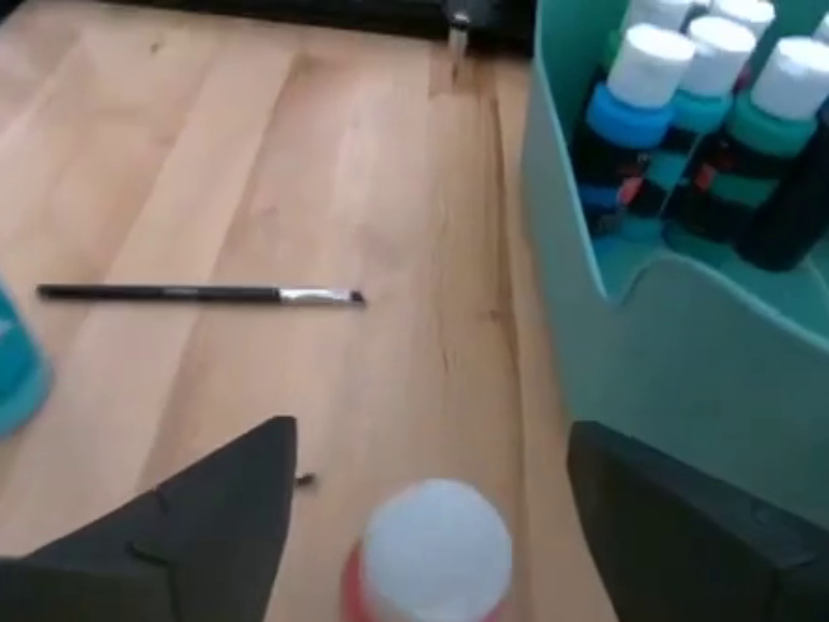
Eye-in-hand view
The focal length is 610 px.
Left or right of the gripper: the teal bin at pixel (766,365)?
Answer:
right
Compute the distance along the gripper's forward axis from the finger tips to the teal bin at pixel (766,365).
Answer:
approx. 0.9 in
